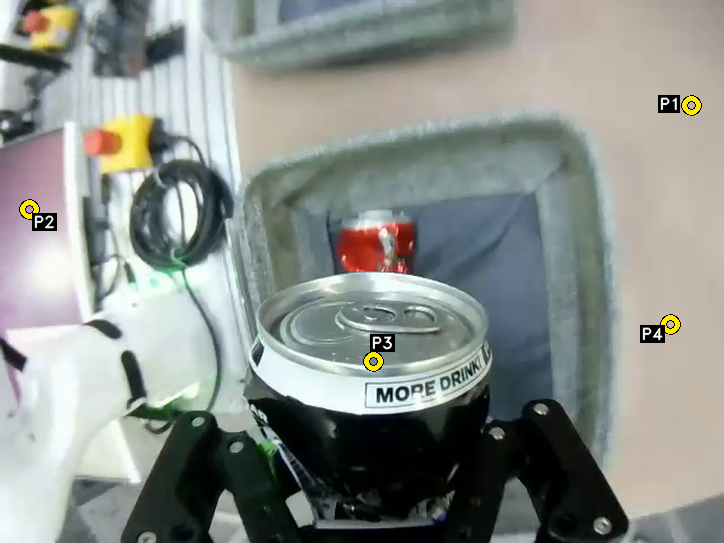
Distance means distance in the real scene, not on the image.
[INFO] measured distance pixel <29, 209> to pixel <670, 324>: 821 mm
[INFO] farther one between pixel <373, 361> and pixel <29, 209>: pixel <29, 209>
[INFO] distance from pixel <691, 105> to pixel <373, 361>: 337 mm
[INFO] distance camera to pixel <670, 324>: 269 mm
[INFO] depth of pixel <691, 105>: 233 mm
